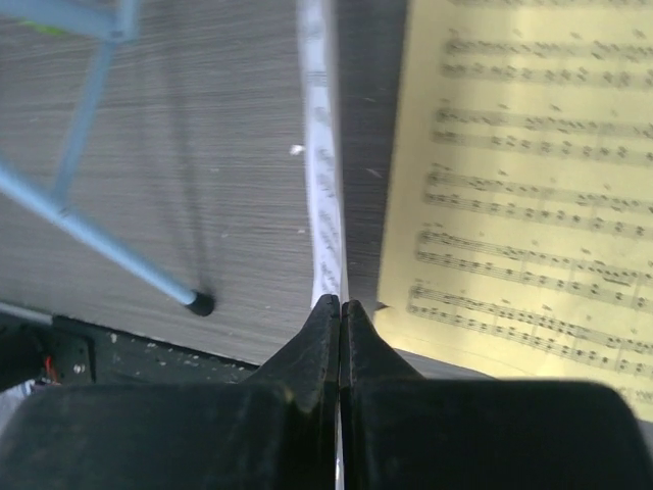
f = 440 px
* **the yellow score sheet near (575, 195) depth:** 0.259m
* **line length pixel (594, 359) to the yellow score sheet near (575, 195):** 0.105m
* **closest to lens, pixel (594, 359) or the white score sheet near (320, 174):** pixel (594, 359)
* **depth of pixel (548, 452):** 0.030m
